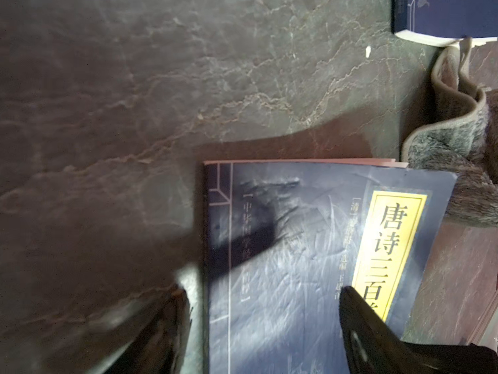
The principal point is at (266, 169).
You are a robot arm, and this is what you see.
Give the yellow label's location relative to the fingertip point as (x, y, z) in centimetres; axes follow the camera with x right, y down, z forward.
(6.9, -2.8, 2.6)
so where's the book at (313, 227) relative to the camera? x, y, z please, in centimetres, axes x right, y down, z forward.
(2.4, 2.7, 11.3)
